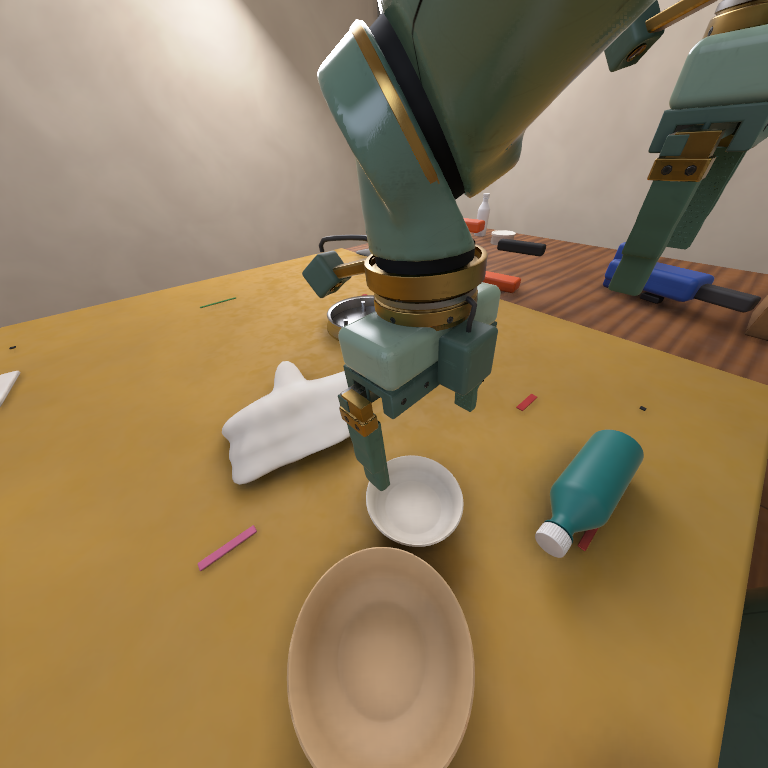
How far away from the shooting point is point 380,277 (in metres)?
0.149

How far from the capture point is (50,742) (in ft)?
0.690

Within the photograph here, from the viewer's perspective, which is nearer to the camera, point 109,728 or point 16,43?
point 109,728

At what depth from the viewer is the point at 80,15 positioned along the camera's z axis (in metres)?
1.274

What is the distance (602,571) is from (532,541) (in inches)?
2.54

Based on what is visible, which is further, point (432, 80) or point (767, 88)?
point (767, 88)

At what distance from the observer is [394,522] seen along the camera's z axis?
12.66 inches

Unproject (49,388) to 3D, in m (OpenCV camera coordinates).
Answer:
(-0.626, 0.008, 0.537)

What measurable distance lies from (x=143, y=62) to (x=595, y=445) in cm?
249.2

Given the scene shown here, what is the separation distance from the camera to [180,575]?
292 millimetres

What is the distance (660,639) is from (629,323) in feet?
2.323

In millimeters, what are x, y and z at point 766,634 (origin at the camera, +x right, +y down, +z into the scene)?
(551, 361, 413)

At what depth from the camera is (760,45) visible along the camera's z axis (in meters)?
0.139

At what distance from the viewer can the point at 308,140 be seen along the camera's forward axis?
2.068 m

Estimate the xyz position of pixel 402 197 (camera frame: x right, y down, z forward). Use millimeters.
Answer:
(8, -77, 118)

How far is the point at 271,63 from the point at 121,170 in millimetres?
1104

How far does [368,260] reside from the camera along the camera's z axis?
16.8cm

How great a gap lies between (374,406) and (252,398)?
0.707 feet

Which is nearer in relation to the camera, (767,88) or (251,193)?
(767,88)

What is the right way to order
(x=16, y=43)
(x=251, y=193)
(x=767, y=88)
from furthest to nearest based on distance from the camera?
(x=251, y=193)
(x=16, y=43)
(x=767, y=88)

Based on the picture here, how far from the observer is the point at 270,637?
25.3 cm

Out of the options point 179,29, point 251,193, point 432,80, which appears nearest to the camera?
point 432,80

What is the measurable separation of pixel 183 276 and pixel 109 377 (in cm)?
178.0
